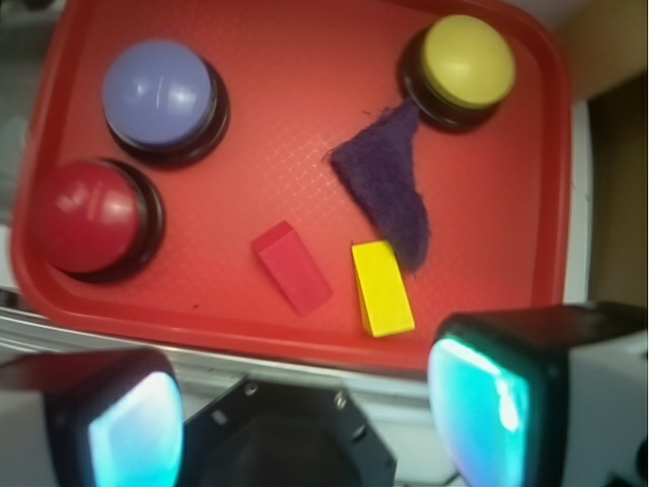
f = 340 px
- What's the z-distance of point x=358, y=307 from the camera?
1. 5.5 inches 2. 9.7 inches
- 2
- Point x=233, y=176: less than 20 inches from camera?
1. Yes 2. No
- 1
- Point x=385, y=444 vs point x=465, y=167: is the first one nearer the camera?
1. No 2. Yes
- 2
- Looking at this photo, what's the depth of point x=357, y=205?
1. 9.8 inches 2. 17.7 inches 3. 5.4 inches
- 1
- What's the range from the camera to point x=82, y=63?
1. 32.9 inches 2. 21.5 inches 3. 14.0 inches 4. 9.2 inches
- 4
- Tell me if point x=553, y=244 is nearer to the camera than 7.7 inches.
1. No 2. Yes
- 1
